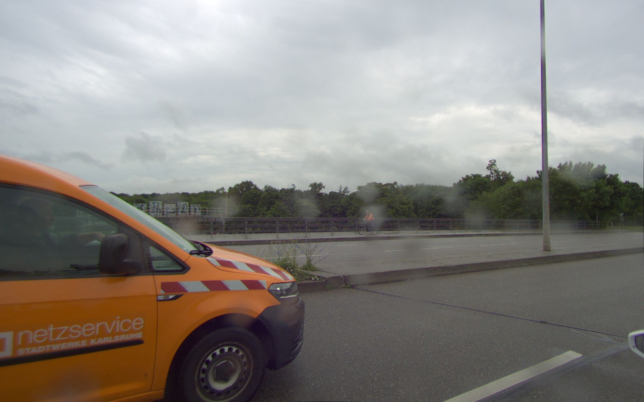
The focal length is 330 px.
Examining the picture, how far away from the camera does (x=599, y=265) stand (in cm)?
886

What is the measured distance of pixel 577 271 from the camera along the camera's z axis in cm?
770

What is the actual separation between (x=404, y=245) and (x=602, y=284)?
7742mm

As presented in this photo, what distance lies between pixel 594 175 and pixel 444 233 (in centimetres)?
3749

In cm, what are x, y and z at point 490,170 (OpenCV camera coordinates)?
(3322, -645, 6599)

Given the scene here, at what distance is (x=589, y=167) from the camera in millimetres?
46766

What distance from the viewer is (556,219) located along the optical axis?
4416 centimetres

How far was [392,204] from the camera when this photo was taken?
78.3 m

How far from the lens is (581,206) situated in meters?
46.0

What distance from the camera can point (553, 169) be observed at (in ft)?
151

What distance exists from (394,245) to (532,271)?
6519 millimetres

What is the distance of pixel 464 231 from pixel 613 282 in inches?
820

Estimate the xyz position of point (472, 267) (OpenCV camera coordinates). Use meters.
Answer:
(3.52, 1.46, 7.87)

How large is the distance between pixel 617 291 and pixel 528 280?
4.40 ft

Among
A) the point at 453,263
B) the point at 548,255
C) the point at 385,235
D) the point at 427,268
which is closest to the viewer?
the point at 427,268

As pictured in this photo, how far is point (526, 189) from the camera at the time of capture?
44.8 m

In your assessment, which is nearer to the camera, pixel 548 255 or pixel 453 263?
pixel 453 263

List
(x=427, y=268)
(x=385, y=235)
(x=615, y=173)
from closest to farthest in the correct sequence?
(x=427, y=268) < (x=385, y=235) < (x=615, y=173)

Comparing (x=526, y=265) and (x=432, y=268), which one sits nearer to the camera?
(x=432, y=268)

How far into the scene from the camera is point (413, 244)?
14190mm

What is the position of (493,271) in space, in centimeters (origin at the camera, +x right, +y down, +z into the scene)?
(379, 147, 740)

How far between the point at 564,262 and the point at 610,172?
169 feet

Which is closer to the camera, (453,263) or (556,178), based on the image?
(453,263)
